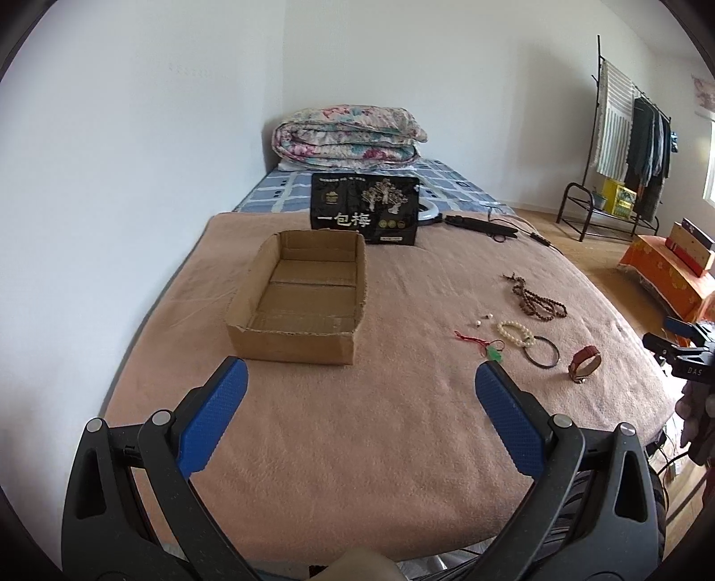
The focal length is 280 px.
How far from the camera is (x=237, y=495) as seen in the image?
19.1cm

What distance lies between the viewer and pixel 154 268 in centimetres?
42.2

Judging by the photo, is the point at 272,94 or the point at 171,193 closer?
the point at 171,193

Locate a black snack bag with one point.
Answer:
(364,209)

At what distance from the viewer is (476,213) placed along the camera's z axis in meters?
0.79

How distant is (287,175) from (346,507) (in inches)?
48.81

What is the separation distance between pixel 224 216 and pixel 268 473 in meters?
0.66

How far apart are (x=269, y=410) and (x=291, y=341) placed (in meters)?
0.09

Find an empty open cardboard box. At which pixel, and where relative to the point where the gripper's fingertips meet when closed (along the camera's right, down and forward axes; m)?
(300, 296), offset (-0.094, -0.011, 0.311)

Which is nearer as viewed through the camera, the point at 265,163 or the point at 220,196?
the point at 220,196

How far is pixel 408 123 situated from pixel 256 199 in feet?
2.56

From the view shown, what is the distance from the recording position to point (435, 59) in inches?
51.17

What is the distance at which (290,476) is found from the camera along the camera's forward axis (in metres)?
0.22

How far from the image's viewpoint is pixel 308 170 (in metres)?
1.23

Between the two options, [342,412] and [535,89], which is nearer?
[342,412]

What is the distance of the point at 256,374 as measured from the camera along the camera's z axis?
1.046 feet

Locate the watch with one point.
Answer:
(583, 364)

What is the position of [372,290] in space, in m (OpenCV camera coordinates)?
(0.024, 0.014, 0.467)

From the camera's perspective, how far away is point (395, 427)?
0.27m

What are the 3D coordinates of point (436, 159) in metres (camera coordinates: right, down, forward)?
(0.538, -0.845, 1.716)
